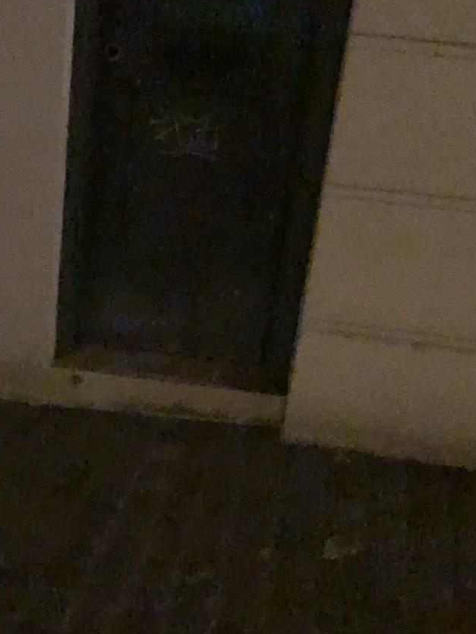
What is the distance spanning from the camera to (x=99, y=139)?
11.7 ft

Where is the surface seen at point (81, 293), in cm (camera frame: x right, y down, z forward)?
(-47, -7, 367)

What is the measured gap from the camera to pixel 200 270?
3.69 meters

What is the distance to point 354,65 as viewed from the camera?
319cm

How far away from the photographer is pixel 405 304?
337 cm

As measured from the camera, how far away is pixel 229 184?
3.62m

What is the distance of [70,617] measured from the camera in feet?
8.29

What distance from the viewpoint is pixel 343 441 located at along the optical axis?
348 cm

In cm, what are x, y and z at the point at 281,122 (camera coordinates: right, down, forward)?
(12, -55, 353)

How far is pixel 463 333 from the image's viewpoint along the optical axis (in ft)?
11.1

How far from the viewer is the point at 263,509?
121 inches

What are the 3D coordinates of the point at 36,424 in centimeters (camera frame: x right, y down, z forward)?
(-57, 30, 339)
